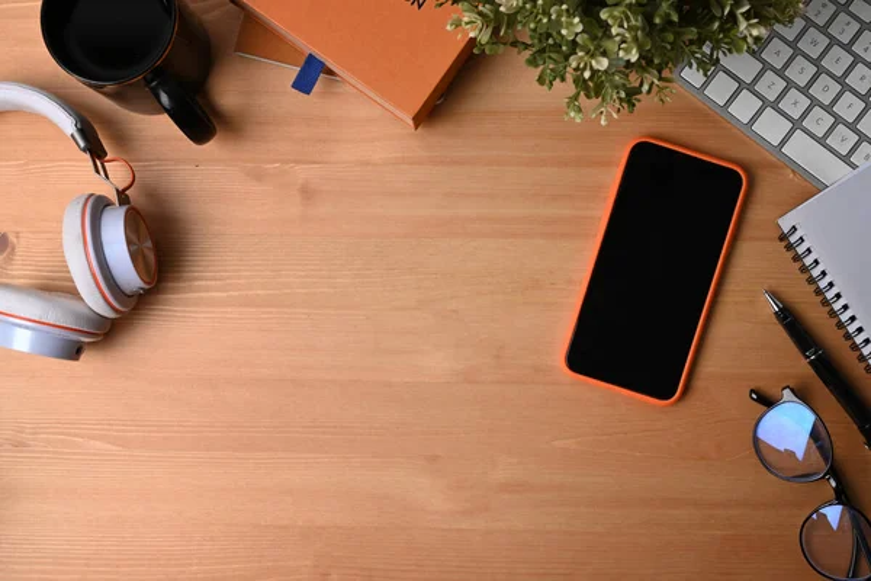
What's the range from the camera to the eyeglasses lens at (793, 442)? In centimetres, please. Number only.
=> 68.0
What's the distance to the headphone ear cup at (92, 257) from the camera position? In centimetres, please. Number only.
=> 66.7
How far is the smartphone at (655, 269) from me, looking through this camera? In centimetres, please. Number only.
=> 69.5
